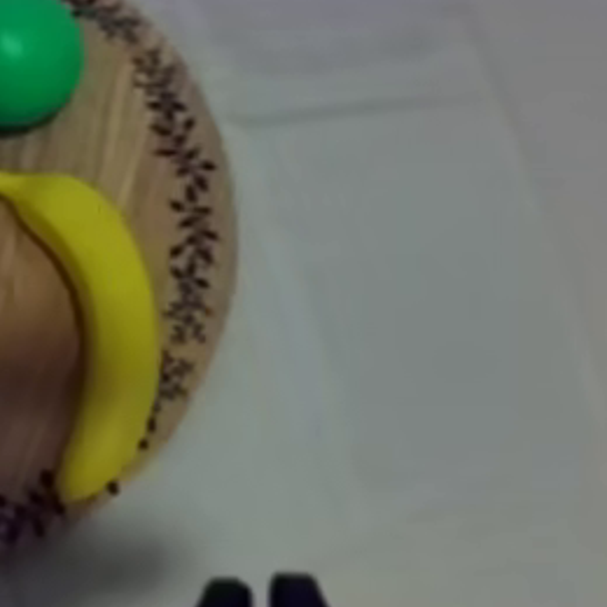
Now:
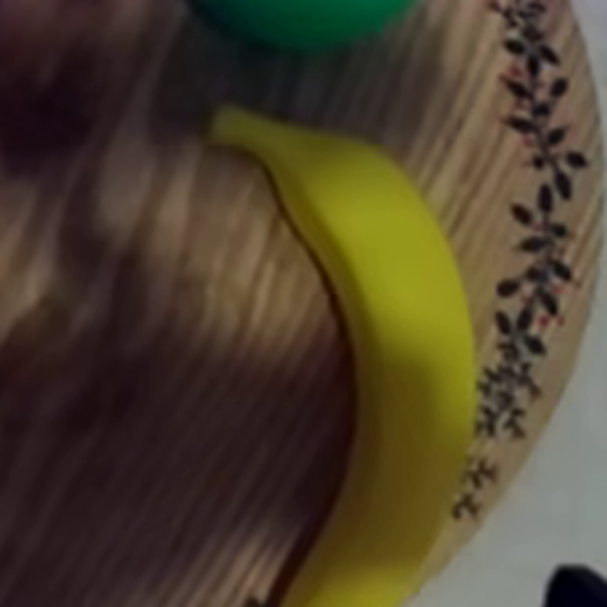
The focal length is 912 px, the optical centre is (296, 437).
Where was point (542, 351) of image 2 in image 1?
[207, 285]
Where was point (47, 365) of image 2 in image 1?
out of view
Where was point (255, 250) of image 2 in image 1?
[10, 252]
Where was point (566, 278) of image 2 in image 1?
[214, 239]
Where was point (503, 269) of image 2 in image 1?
[170, 240]
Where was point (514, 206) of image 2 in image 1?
[171, 201]
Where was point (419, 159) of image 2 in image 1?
[106, 183]
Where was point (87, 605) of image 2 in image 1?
out of view
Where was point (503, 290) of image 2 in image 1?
[173, 253]
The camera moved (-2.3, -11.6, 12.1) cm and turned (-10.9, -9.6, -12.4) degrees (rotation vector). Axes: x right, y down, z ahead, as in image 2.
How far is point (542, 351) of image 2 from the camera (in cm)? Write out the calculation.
Match in image 1: (207, 285)
Lens distortion: too large to triangulate
Depth ≈ 25.8 cm
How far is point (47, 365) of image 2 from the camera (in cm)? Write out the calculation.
Match in image 1: out of view, so can't triangulate
Depth ≈ 22.6 cm
